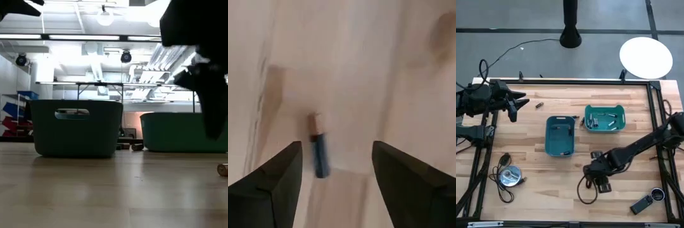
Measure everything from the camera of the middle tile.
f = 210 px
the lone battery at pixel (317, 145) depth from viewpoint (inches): 5.8
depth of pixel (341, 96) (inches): 5.8
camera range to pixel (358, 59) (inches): 5.7
